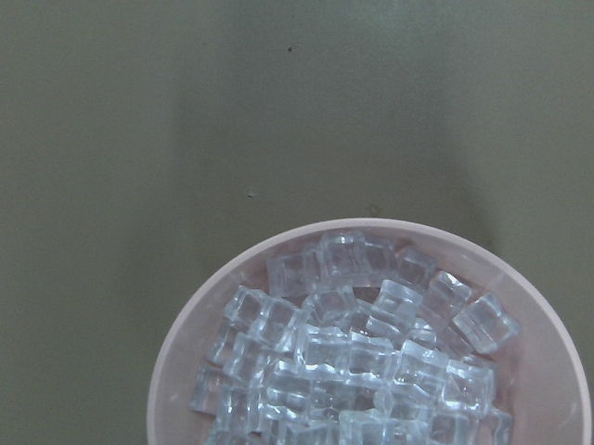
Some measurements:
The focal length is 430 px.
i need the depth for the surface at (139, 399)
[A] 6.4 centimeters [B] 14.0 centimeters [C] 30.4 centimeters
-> C
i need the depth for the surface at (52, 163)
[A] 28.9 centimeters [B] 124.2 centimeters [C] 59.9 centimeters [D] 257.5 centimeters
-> A
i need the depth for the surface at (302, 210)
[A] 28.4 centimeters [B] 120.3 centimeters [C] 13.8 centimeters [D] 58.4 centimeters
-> A
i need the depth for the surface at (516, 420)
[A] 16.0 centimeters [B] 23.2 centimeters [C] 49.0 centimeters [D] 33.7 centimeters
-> B
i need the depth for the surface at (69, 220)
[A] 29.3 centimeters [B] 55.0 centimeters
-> A
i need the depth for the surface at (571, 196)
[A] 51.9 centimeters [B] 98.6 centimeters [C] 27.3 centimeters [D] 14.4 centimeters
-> C
